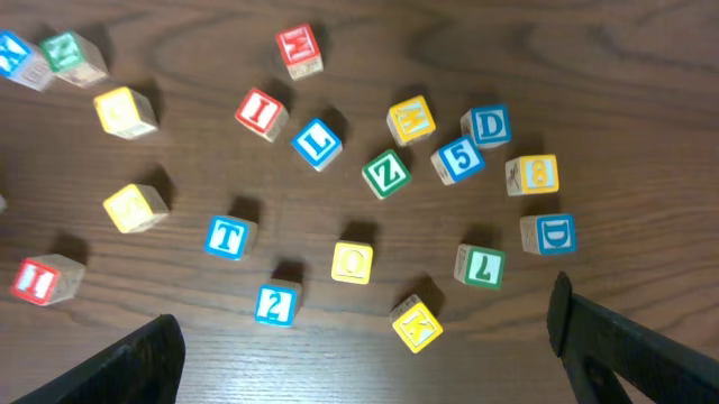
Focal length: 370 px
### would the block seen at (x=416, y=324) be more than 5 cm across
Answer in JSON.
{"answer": false}

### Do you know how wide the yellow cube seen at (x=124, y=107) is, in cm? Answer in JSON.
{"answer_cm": 4.0}

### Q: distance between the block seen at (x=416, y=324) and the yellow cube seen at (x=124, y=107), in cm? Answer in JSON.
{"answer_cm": 29.3}

